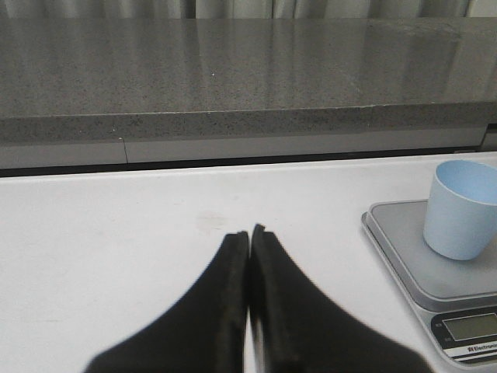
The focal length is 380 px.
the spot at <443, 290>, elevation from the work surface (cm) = 3.8
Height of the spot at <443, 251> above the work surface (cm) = 4.6
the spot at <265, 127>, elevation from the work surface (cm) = 6.8
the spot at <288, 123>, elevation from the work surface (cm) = 7.3
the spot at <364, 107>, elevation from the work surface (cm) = 9.3
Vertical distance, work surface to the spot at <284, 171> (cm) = 0.0
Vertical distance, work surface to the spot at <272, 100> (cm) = 9.6
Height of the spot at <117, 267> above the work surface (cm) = 0.0
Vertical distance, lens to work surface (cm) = 32.6
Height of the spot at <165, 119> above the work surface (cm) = 8.6
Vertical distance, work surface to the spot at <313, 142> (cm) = 3.1
